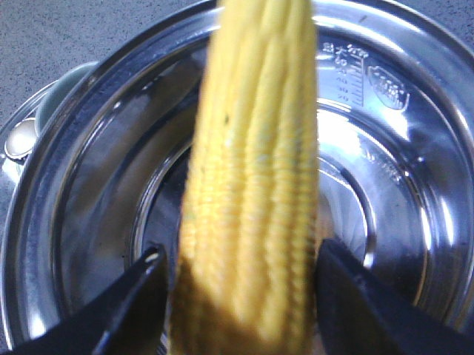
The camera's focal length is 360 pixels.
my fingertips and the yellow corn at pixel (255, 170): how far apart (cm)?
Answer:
Something like 3.3 centimeters.
